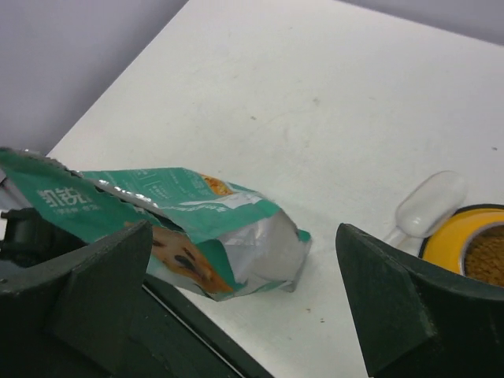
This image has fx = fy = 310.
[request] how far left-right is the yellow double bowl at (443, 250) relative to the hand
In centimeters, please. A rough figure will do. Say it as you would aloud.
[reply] right: twenty-seven centimetres
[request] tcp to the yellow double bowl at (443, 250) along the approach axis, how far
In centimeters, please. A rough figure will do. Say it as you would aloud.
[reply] thirteen centimetres
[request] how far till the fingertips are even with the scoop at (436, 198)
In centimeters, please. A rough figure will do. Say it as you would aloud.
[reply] twenty-two centimetres
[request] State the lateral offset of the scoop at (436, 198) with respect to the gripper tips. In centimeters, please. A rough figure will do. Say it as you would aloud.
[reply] right: thirty centimetres
